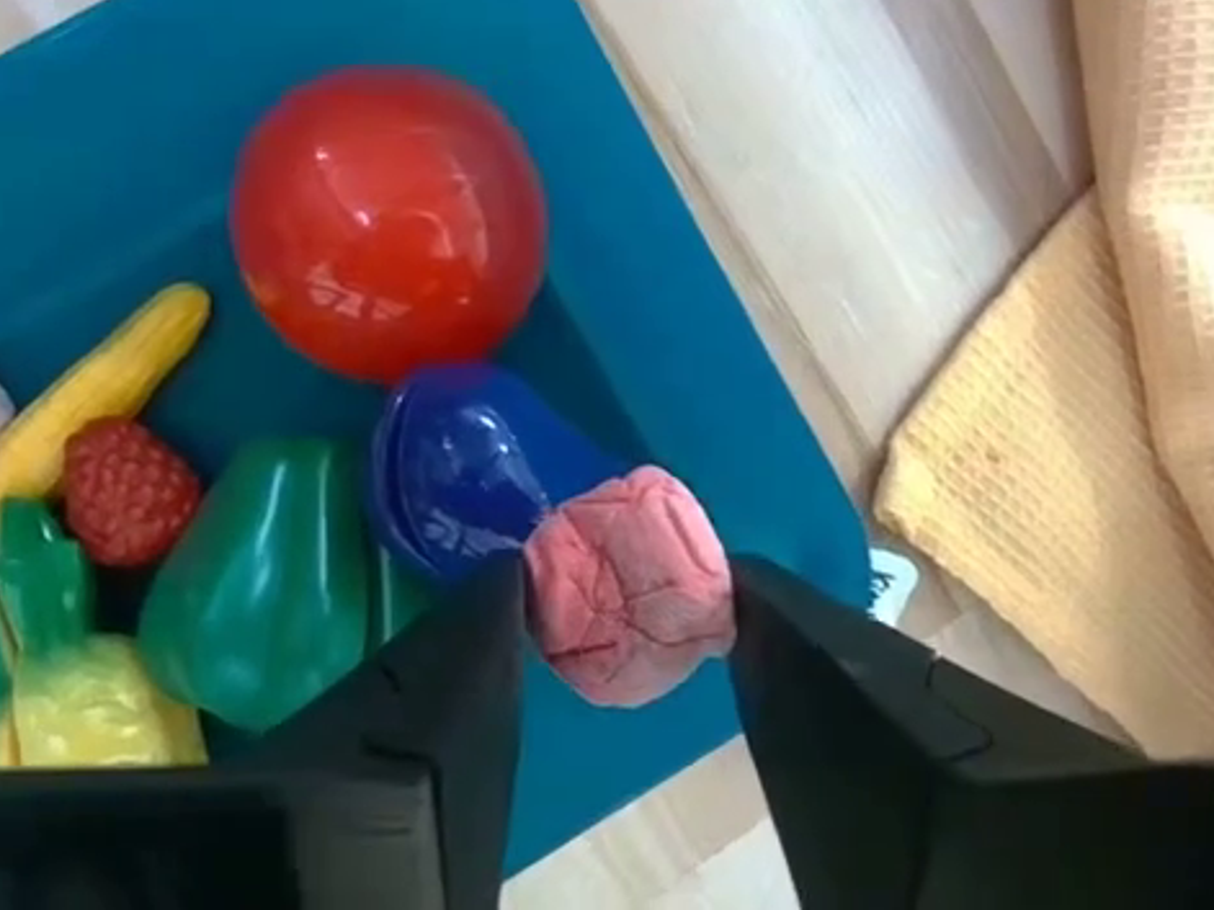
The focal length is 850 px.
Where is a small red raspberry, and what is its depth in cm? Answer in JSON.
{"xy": [132, 483], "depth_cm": 15.5}
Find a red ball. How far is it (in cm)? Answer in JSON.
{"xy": [390, 204], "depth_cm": 13.0}
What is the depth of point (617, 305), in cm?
18.0
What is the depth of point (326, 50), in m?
0.169
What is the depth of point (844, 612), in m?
0.088
